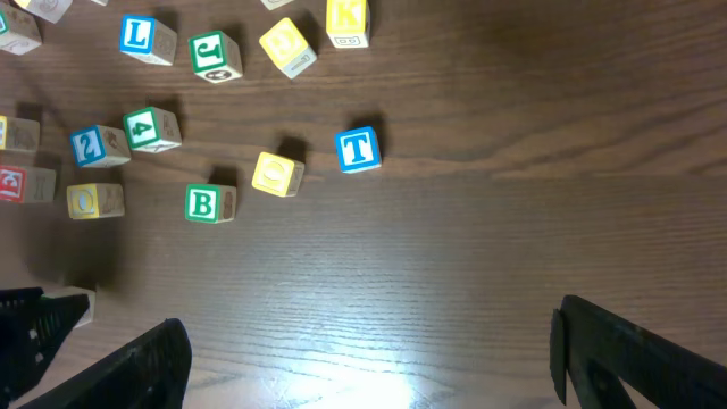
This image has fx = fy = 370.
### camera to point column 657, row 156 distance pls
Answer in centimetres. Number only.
28.1

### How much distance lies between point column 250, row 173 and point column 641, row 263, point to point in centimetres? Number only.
32.9

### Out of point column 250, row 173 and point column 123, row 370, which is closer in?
point column 123, row 370

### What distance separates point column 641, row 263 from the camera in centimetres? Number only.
28.6

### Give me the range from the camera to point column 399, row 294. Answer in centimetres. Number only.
31.4

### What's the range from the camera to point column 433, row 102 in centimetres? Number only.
30.3

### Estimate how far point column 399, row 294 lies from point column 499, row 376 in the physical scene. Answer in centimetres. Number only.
10.6

